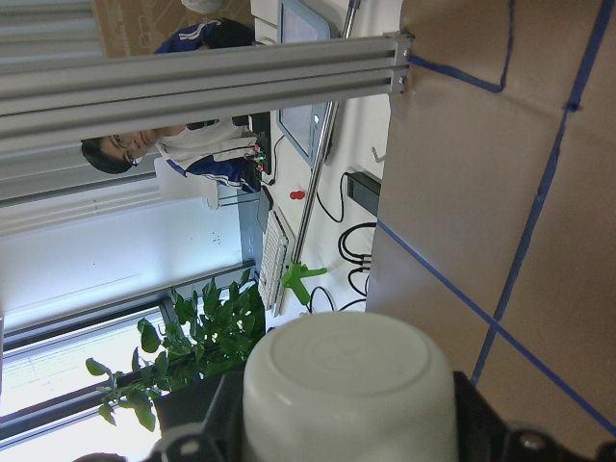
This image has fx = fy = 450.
[request] What distance is pixel <593, 70> from the camera at? Use a full sentence.
[reply] The distance between the lens and pixel <593, 70> is 13.9 inches.
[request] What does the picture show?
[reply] A sideways view of a room with a pale rounded object held close to the camera, a brown surface marked with blue lines, a metal beam, cables, a plant and a person in the background.
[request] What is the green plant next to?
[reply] The leafy green plant is next to a bright window.
[request] What's the depth of pixel <362, 426> in this frame? Use a full sentence.
[reply] Pixel <362, 426> lies at roughly 4.0 inches from the camera.
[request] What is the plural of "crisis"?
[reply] Crises
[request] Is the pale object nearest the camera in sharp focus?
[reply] No, it's a bit blurry.
